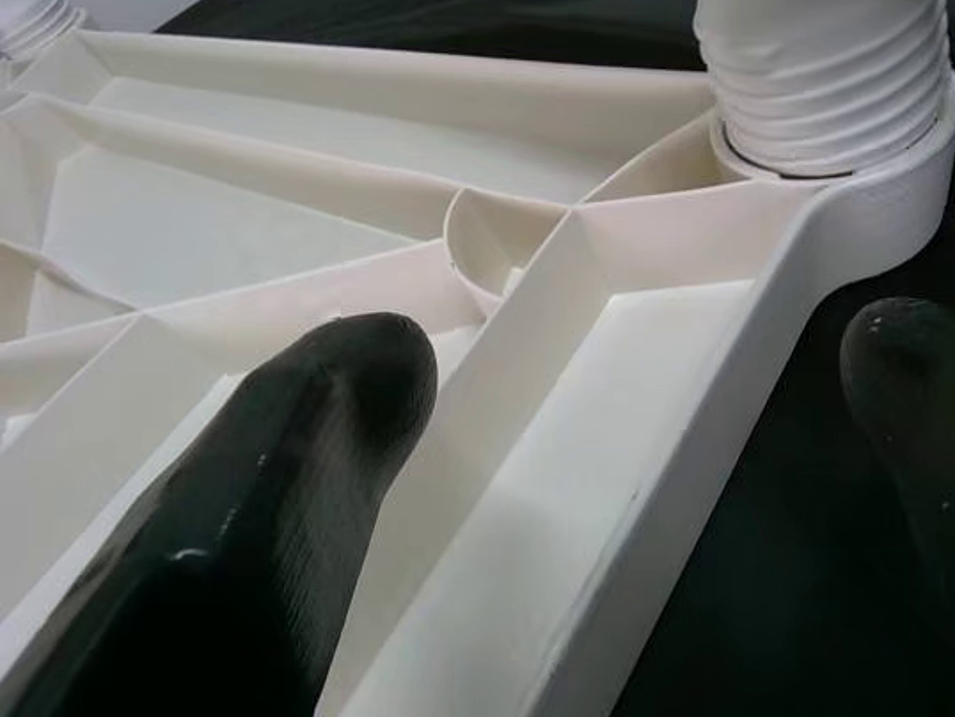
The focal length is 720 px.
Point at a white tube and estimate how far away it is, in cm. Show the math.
Position in the image: (822, 2)
Opposite edges: (696, 30), (945, 6)
Size in the image = sqrt((945 - 696)^2 + (30 - 6)^2) = 250 px
True size ≈ 4.9 cm
Depth = focal length * true size / size in the image = 720 * 4.9 / 250 = 14.1 cm
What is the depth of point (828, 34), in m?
0.141
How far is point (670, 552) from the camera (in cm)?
13.7
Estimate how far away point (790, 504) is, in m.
0.143
